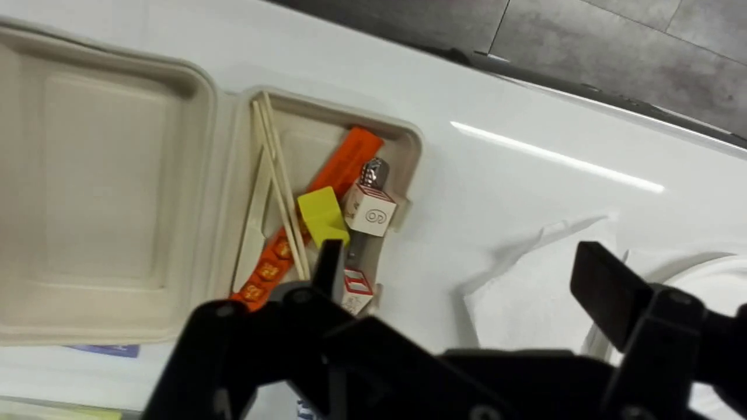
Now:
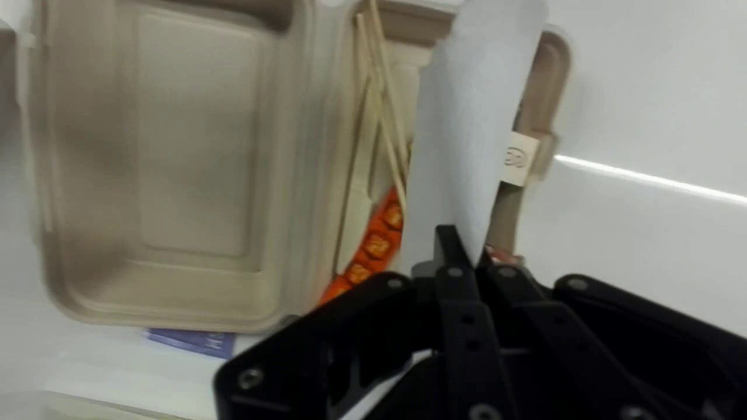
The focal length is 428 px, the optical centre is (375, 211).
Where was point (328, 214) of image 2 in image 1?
[227, 246]
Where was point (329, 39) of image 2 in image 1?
[228, 117]
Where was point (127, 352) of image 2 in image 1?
[33, 353]
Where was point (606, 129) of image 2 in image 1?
[449, 191]
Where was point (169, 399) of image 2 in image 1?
[76, 390]
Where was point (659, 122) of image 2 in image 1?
[487, 188]
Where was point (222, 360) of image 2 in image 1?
[130, 359]
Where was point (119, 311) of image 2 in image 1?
[32, 334]
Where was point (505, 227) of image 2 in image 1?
[368, 266]
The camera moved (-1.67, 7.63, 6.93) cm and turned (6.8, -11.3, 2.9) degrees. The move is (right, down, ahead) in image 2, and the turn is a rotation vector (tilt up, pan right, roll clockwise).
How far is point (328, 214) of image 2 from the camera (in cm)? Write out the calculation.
Match in image 1: (227, 246)
Lens distortion: small
Corrected for the turn = (227, 246) rotated by (-6.8, 11.3, -2.9) degrees = (318, 300)
Disparity in y = 300 - 214 = 86 px
Pixels from centre = 300 - 211 = 89 px
Depth = (focal length * move down - pixels from centre * move ahead) / disparity = (428 * 7.63 - 89 * 6.93) / 86 = (3265.64 - 616.77) / 86 = 2648.87 / 86 = 30.8 cm
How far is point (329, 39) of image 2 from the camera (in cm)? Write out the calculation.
Match in image 1: (228, 117)
Lens distortion: small
Corrected for the turn = (228, 117) rotated by (-6.8, 11.3, -2.9) degrees = (316, 177)
Disparity in y = 177 - 39 = 138 px
Pixels from centre = 177 - 211 = -34 px
Depth = (focal length * move down - pixels from centre * move ahead) / disparity = (428 * 7.63 - (-34) * 6.93) / 138 = (3265.64 - (-235.62)) / 138 = 3501.26 / 138 = 25.4 cm
